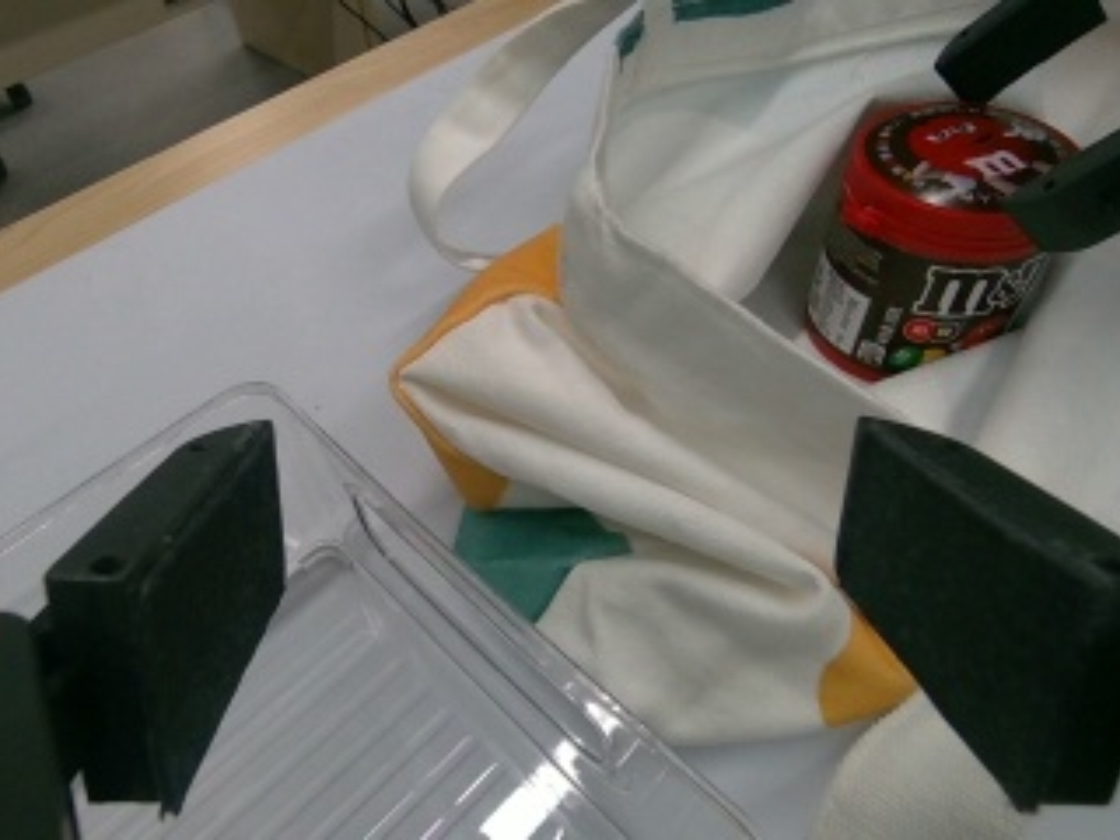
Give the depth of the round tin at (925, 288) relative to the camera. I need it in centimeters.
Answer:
23.1 cm
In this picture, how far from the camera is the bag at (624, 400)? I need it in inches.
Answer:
7.6 in
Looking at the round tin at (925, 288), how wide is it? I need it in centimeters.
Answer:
6.6 cm
